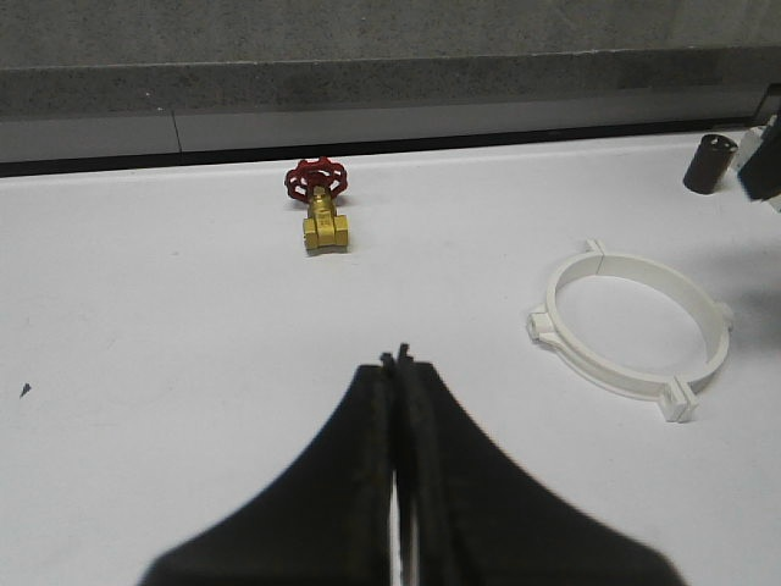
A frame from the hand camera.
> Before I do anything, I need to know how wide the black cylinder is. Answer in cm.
2.9
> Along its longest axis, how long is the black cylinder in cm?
5.1
